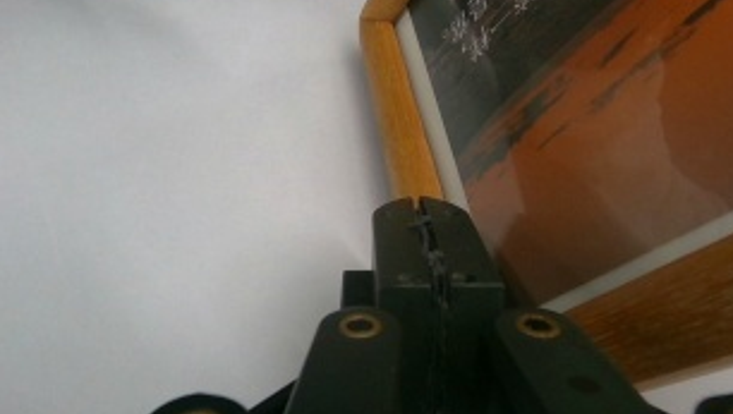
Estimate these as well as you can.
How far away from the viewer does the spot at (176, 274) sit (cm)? About 12.5 centimetres.
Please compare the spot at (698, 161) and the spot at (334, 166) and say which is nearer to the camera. The spot at (698, 161).
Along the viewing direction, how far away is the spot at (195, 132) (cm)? About 14.7 centimetres.
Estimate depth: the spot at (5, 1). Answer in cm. About 16.4 centimetres.
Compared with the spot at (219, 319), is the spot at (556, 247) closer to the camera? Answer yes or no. Yes.
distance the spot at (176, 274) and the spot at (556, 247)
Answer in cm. About 8.7 centimetres.
